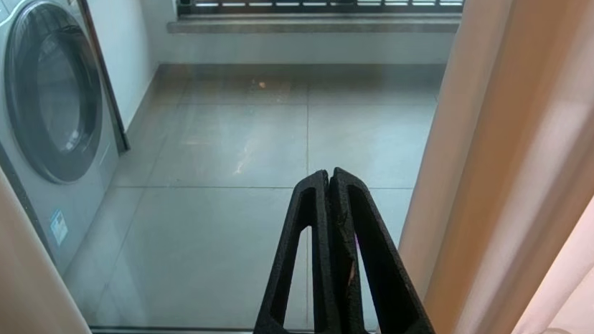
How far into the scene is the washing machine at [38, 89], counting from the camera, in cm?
113.2 centimeters
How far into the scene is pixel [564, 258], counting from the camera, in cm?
79.7 centimeters
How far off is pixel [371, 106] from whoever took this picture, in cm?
193.0 centimeters
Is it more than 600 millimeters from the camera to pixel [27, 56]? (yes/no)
yes
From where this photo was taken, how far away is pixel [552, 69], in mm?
436 millimeters
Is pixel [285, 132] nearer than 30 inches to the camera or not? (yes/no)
no
